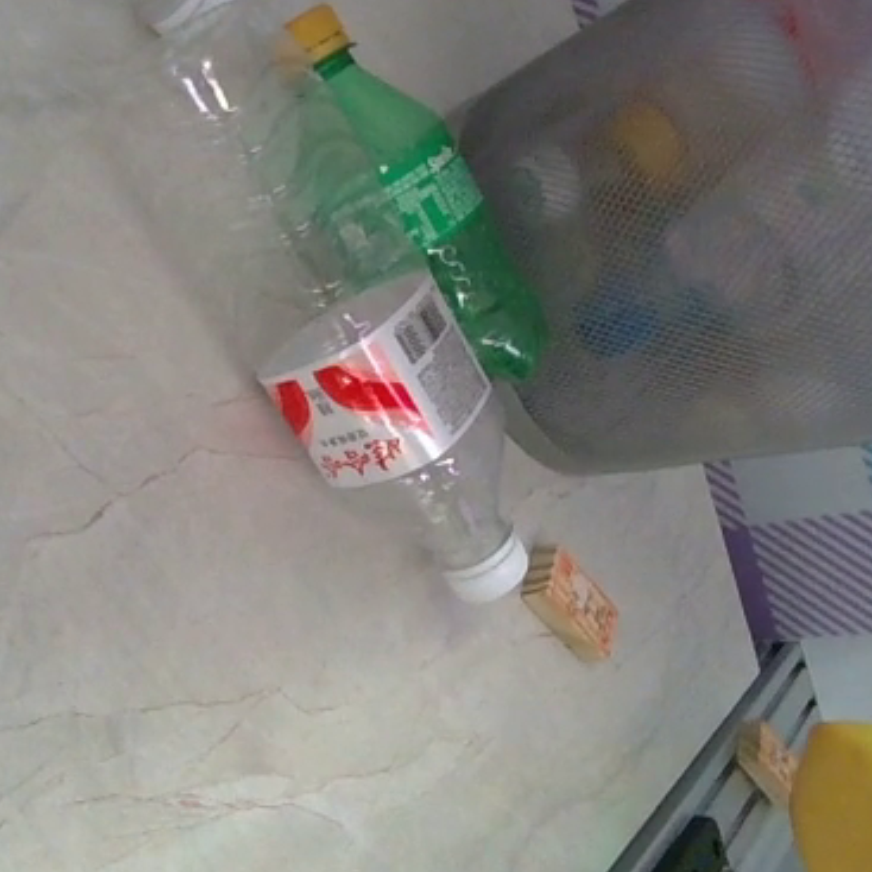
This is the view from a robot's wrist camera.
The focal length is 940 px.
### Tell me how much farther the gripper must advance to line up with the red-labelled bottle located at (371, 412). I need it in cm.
~20.8 cm

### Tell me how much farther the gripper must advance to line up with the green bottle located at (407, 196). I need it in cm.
~27.1 cm

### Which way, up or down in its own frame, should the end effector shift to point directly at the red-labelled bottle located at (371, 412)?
down

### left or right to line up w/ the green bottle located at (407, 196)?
right

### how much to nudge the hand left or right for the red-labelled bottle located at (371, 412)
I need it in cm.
right 0.4 cm

